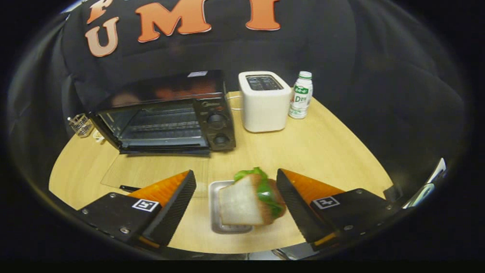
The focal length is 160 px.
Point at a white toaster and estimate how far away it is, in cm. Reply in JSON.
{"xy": [264, 101], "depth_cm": 37.9}
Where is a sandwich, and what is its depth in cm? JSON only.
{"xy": [250, 202], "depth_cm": 17.3}
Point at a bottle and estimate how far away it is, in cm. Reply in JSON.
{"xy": [301, 95], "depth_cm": 44.3}
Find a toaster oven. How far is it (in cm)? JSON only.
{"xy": [168, 114], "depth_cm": 51.0}
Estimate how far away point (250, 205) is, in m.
0.170
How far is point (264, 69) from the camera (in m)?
0.762
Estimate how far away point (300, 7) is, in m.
0.524
